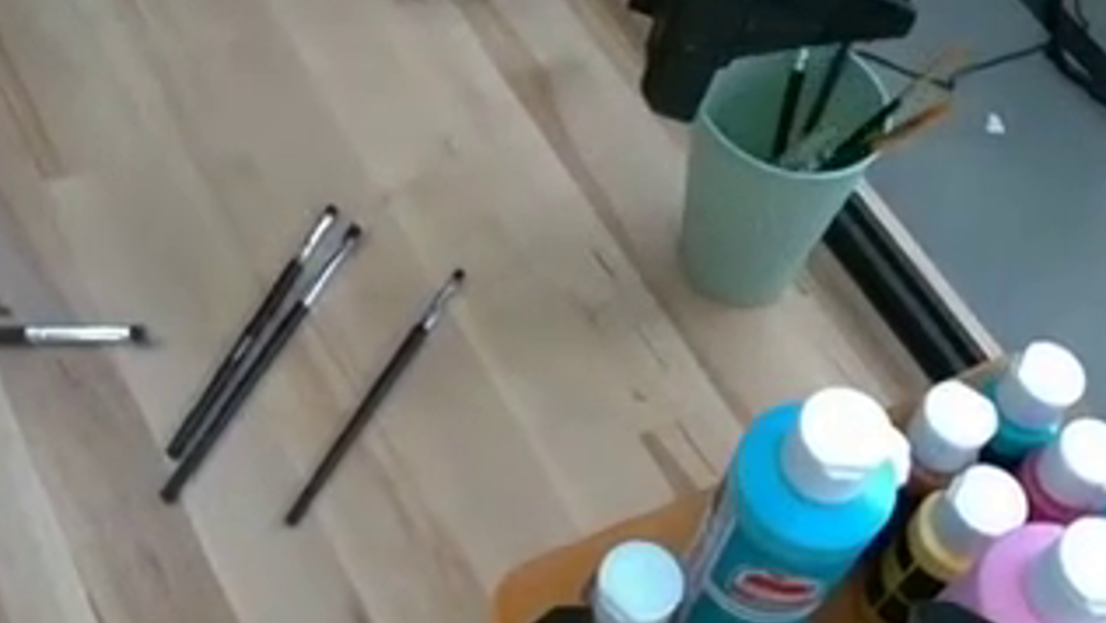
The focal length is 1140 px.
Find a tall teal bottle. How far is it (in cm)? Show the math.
Position in the image: (806, 498)
Endpoints: (720, 501), (848, 566)
Size in pixels = sqrt((848 - 720)^2 + (566 - 501)^2) = 144 px
Real size ≈ 4.3 cm
Depth = focal length * real size / size in pixels = 1140 * 4.3 / 144 = 34.0 cm
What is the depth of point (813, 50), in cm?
47.5
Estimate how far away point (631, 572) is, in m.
0.353
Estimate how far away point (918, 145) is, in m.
1.760
